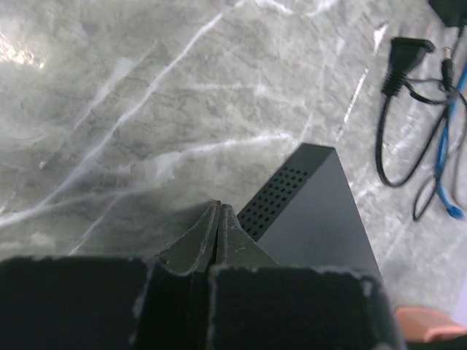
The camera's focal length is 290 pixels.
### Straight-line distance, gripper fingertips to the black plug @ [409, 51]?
The black plug @ [409, 51] is 19.0 cm away.

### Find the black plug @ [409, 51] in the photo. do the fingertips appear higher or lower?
In the photo, the fingertips appear lower than the black plug @ [409, 51].

